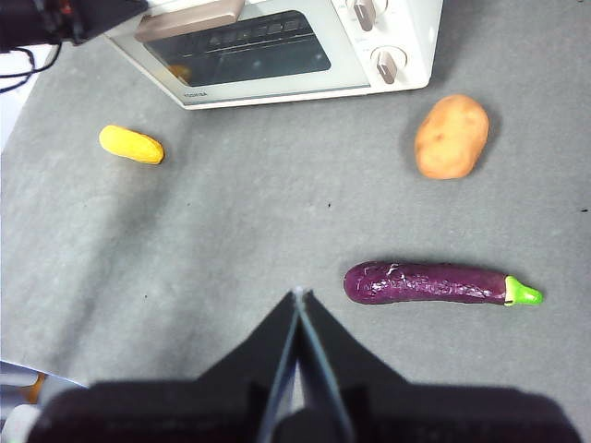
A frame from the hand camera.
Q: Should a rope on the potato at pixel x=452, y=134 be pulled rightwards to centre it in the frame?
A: No
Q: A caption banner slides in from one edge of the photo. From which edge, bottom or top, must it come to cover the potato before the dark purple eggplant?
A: Top
